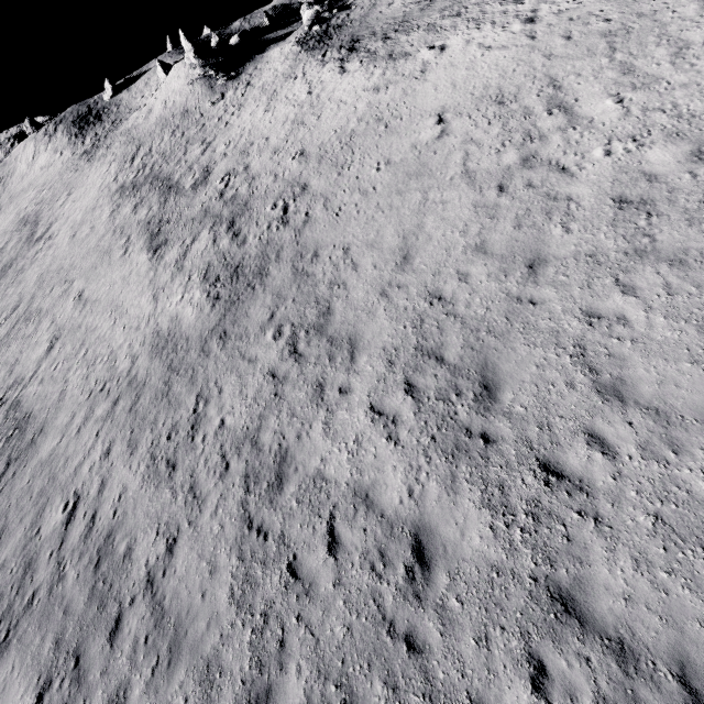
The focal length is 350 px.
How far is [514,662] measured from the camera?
18.3ft

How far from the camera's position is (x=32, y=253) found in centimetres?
3347

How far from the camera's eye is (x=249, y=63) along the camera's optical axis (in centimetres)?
3834

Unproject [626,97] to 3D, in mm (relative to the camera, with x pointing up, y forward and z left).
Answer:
(8760, 12109, -9442)

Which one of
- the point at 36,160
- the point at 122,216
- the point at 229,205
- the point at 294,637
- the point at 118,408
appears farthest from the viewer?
the point at 36,160

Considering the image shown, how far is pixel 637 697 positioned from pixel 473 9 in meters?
30.5

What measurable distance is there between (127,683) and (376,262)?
13018 millimetres

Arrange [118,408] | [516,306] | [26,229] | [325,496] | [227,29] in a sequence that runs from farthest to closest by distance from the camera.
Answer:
[227,29] → [26,229] → [118,408] → [516,306] → [325,496]

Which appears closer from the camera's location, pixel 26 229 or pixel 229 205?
pixel 229 205

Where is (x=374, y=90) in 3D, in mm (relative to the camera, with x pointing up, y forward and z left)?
(15656, 21094, -1351)

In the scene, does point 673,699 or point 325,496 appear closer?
point 673,699

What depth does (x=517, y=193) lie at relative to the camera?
12.0 m

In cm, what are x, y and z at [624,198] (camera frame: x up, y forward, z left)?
(441, 1012, -783)

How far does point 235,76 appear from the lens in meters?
37.4

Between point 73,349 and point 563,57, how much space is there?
88.5 ft

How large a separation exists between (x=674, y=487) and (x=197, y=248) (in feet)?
68.2

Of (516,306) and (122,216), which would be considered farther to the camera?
(122,216)

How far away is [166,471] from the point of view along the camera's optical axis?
36.0ft

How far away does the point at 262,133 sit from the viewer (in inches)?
987

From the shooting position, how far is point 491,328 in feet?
31.4

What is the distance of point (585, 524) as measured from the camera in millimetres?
6309

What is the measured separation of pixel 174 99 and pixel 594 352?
4989 centimetres

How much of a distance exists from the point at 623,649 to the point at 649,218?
9883 millimetres
